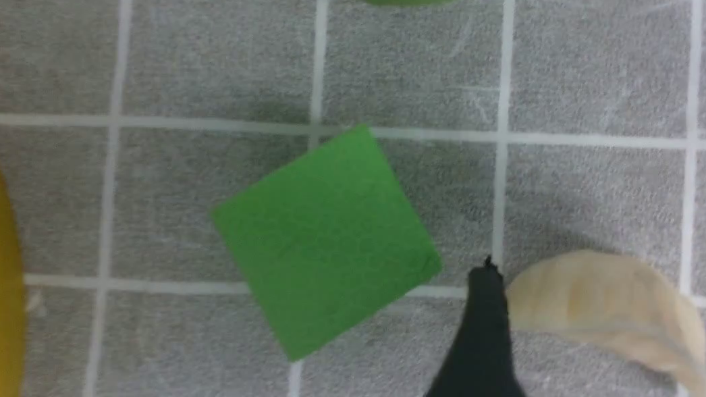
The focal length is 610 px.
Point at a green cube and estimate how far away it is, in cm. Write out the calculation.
Pixel: (323, 232)
Edges: (249, 286), (406, 198)
Size in pixels = sqrt((406 - 249)^2 + (286 - 198)^2) = 180 px
Actual size ≈ 3.5 cm
Depth = focal length * actual size / size in pixels = 610 * 3.5 / 180 = 11.9 cm
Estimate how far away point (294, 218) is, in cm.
11.9
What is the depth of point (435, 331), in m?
0.15
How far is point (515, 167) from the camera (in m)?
0.16
